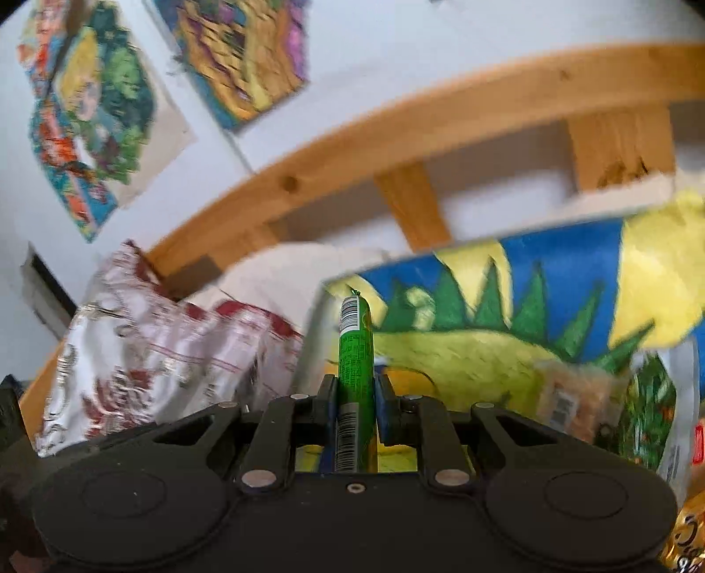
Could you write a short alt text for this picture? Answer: A black gripper holds a slim green packet upright in front of a colorful painting and a curved wooden rail.
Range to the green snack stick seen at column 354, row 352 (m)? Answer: 0.152 m
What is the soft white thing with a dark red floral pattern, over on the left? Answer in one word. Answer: Pillow
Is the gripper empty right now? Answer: No, it has a slim green packet between its jaws.
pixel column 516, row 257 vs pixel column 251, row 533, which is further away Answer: pixel column 516, row 257
